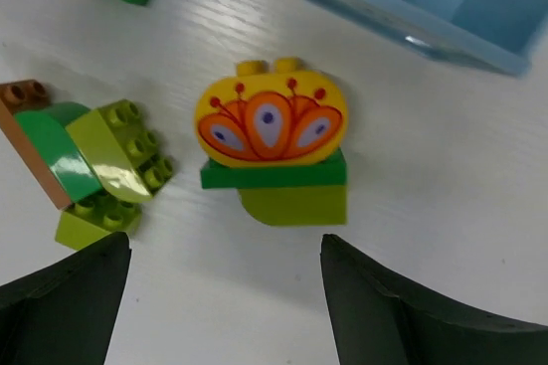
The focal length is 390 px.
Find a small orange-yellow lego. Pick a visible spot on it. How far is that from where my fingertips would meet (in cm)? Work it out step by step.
Where the fingertips would meet: at (223, 242), depth ≈ 14.9 cm
Small orange-yellow lego: at (260, 117), depth ≈ 16.0 cm
Ahead = object depth − fingertip depth = 16.0 − 14.9 = 1.1 cm
Right of the fingertips ≈ 1.5 cm
Down from the fingertips ≈ -4.9 cm
Distance = √(ahead² + right² + down²) = √(1.1² + 1.5² + (-4.9)²) = 5.2 cm
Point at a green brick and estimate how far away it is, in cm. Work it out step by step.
Location: (100, 215)
Opposite edges: (57, 230), (138, 207)
Size in pixels = √((138 − 57)² + (230 − 207)²) = 84 px
Real size ≈ 4.2 cm
Depth = focal length × real size / size in pixels = 390 × 4.2 / 84 = 19.5 cm
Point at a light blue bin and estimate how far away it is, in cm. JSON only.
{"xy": [473, 11], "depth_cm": 14.5}
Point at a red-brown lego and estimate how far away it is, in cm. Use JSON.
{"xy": [7, 99], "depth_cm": 17.5}
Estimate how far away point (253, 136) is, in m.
0.16
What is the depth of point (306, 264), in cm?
21.6
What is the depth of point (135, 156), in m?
0.18
